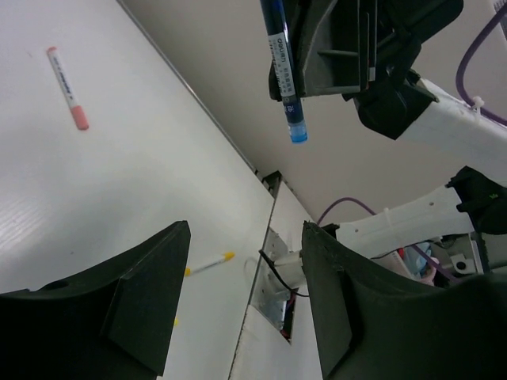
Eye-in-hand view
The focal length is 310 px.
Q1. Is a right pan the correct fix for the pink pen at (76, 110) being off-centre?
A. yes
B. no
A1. B. no

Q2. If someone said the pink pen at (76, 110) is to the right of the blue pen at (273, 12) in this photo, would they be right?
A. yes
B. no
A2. B. no

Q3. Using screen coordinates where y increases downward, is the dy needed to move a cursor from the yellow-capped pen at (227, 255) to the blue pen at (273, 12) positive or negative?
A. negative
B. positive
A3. A. negative

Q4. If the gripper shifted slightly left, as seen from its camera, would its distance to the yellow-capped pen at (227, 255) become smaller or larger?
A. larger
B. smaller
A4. B. smaller

